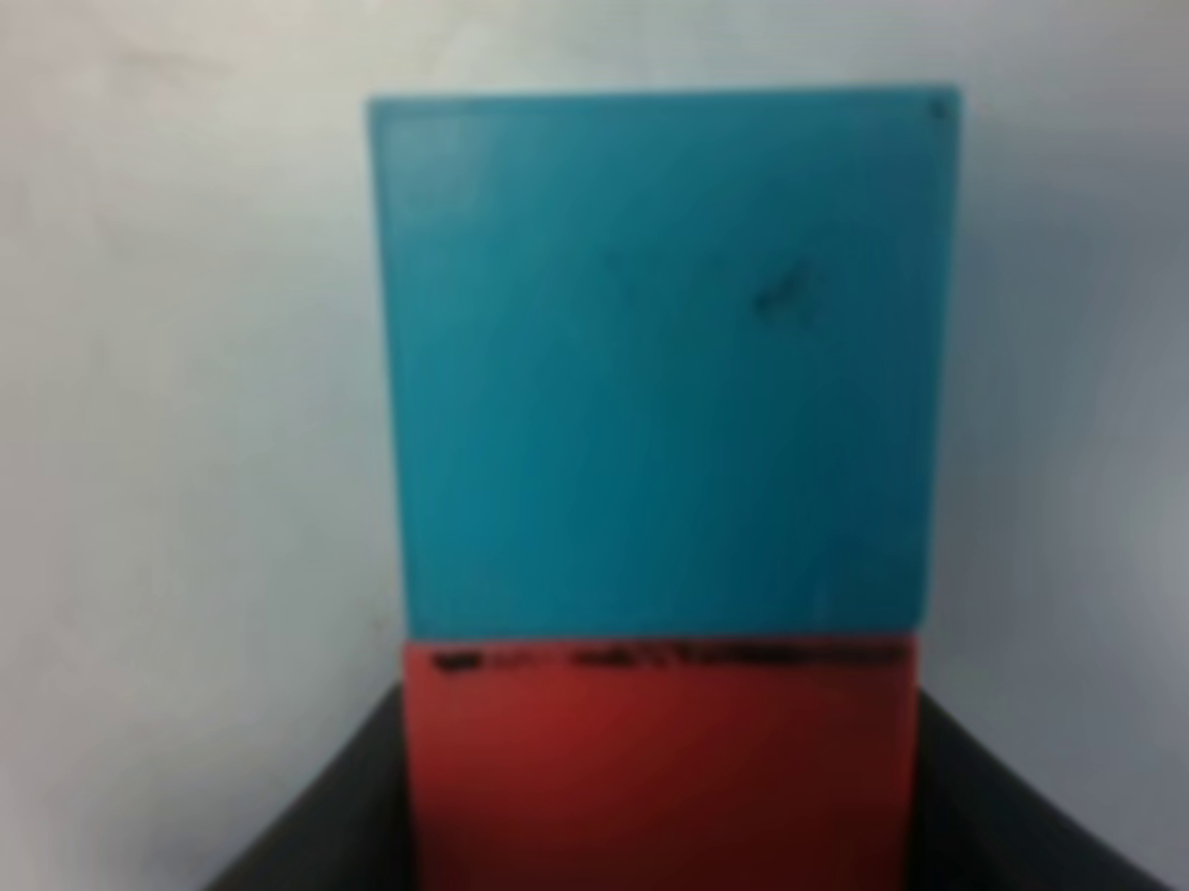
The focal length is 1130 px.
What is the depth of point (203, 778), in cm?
13.6
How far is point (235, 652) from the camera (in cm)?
13.2
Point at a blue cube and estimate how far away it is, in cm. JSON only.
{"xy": [666, 364], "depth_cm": 8.5}
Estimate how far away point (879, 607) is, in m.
0.093
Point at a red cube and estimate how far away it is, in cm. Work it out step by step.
Location: (662, 769)
Opposite edges: (407, 763), (913, 763)
Apparent span = 913 - 407 = 506 px
Actual span ~ 4.3 cm
Distance = focal length * actual span / apparent span = 1130 * 4.3 / 506 = 9.6 cm
